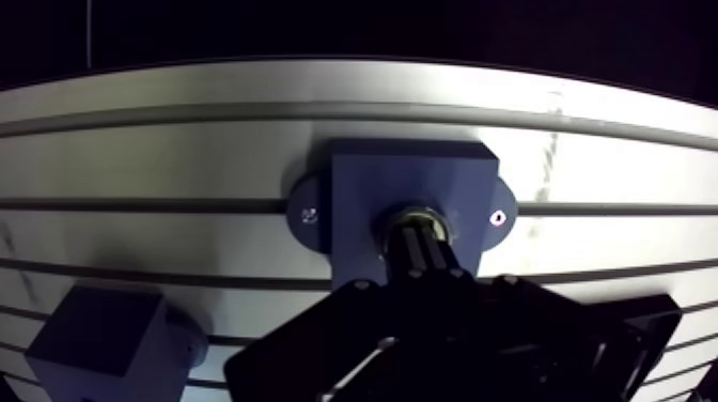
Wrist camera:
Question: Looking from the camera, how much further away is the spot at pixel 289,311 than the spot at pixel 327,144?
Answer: Roughly 47 mm.

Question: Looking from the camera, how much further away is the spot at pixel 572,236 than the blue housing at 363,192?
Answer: Roughly 42 mm.

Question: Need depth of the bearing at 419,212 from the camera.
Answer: About 177 mm from the camera.

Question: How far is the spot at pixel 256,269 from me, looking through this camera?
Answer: Its depth is about 226 mm.

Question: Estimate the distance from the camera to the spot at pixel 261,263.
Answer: I'd estimate 225 mm.

